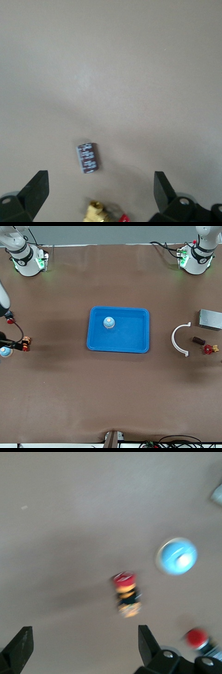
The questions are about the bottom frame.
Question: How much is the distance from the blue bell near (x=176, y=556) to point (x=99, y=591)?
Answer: 152 millimeters.

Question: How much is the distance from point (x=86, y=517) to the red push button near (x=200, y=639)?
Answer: 317 millimeters.

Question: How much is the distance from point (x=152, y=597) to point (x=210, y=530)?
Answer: 163 millimeters.

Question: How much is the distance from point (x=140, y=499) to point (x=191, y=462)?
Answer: 99 millimeters.

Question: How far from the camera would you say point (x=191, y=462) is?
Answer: 303 millimeters.

